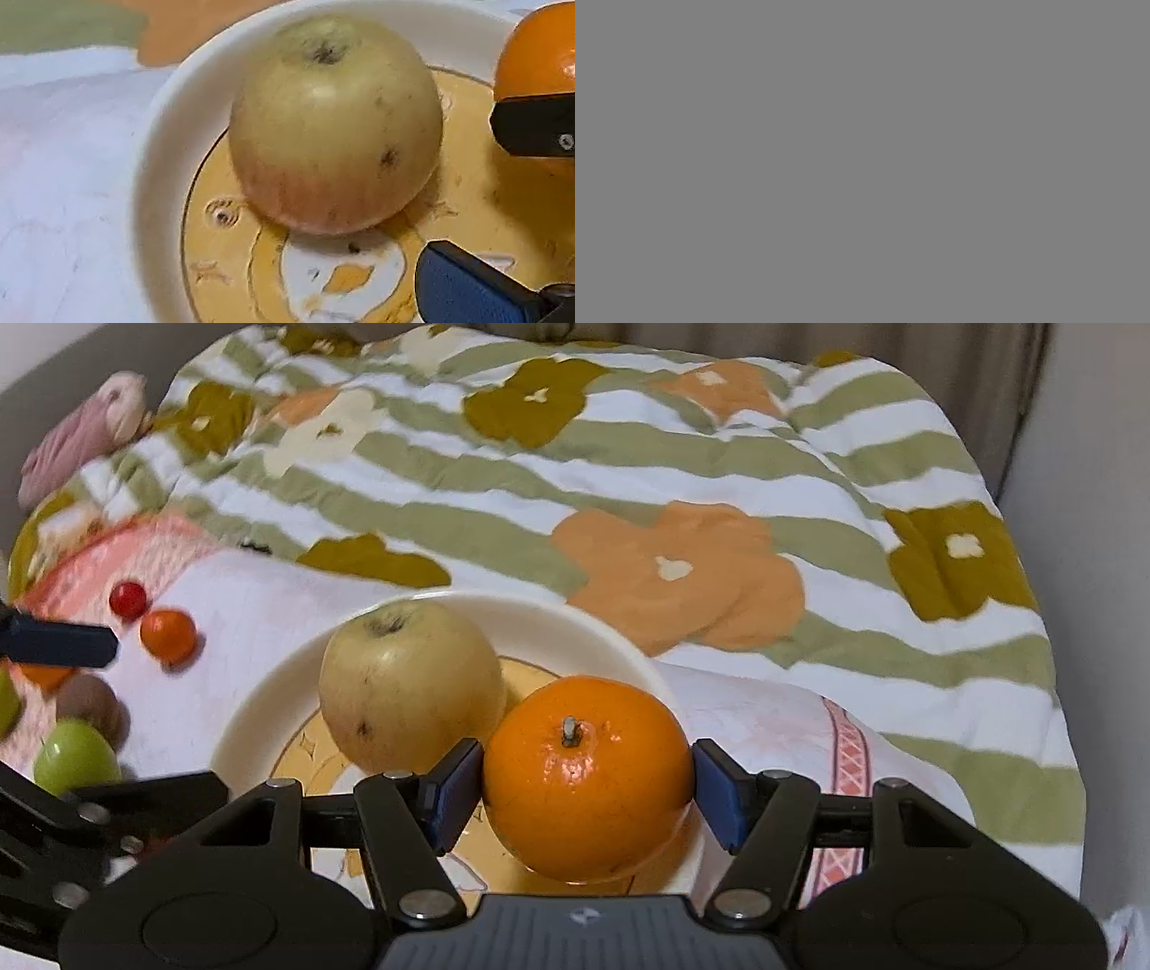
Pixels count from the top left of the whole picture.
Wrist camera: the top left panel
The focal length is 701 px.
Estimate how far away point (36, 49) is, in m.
0.563
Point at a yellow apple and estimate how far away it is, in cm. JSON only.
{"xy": [337, 123], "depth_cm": 20.0}
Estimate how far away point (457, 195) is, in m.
0.242
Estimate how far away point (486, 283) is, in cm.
11.3
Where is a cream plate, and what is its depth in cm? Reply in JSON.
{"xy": [195, 98], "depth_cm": 25.3}
